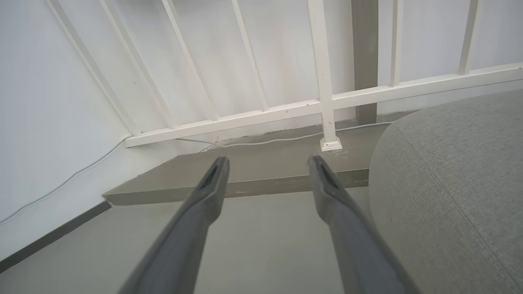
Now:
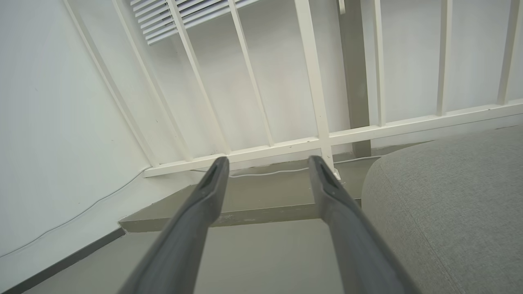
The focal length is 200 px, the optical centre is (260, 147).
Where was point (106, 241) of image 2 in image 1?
[91, 215]
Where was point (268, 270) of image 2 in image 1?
[260, 245]
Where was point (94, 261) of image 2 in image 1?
[80, 235]
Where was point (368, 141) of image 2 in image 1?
[376, 104]
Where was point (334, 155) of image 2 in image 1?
[336, 122]
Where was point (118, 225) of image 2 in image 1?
[102, 198]
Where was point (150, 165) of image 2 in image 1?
[131, 133]
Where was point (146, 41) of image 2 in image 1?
out of view
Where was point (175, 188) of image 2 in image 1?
[162, 159]
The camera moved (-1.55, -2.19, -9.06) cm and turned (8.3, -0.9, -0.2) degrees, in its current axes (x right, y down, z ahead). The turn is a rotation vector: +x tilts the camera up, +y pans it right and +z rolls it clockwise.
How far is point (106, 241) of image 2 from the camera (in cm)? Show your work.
Match in image 1: (91, 215)
Lens distortion: too large to triangulate
Depth by eye: about 93.2 cm
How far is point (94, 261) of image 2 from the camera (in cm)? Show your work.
Match in image 1: (80, 235)
Lens distortion: too large to triangulate
Depth by eye: about 84.8 cm
